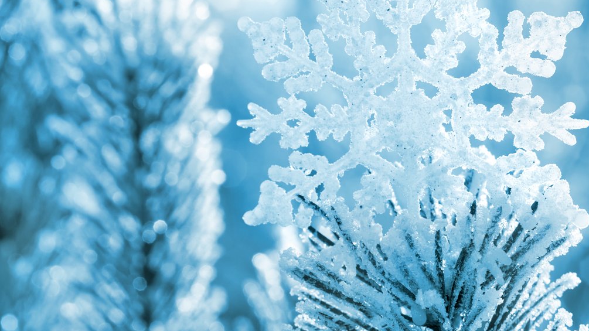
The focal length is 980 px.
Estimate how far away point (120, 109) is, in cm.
31.1
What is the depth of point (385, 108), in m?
0.229
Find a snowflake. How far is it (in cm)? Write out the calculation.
Pixel: (407, 98)
Edge pixels: (251, 108), (572, 104)
Span in pixels = √((572 − 251)² + (108 − 104)²) = 321 px
True span ≈ 7.5 cm
Distance = focal length × true span / span in pixels = 980 × 7.5 / 321 = 22.9 cm
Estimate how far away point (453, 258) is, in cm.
21.8
